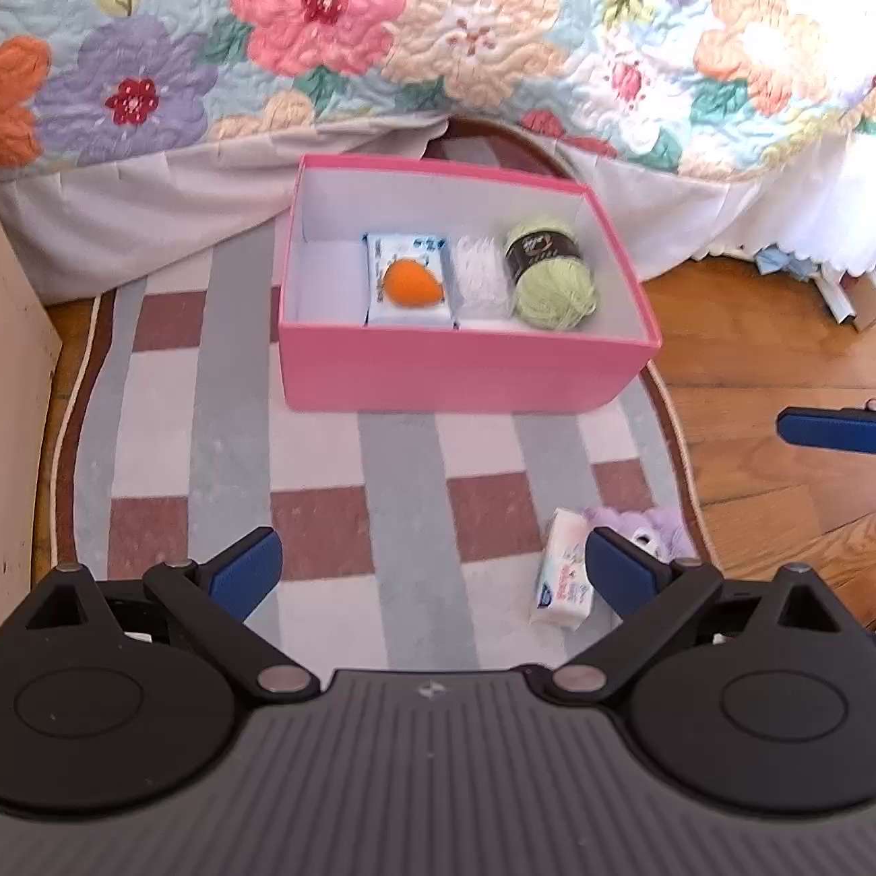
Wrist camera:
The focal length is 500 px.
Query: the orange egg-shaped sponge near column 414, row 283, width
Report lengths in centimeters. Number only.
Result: 5.0
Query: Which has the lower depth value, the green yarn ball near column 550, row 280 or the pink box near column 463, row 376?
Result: pink box
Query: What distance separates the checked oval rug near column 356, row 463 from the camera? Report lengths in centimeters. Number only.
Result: 38.4
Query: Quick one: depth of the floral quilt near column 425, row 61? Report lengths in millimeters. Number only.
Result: 364
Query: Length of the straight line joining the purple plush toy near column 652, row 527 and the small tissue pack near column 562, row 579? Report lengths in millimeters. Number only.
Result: 87
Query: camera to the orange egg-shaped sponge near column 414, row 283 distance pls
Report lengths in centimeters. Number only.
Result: 41.6
